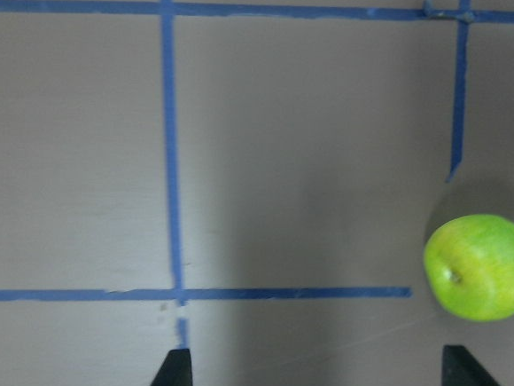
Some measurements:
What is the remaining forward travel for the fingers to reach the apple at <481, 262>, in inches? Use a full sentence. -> Projected onto the approach axis, the distance from the fingertips to the apple at <481, 262> comes to 6.0 in.
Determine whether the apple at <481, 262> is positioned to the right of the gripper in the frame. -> yes
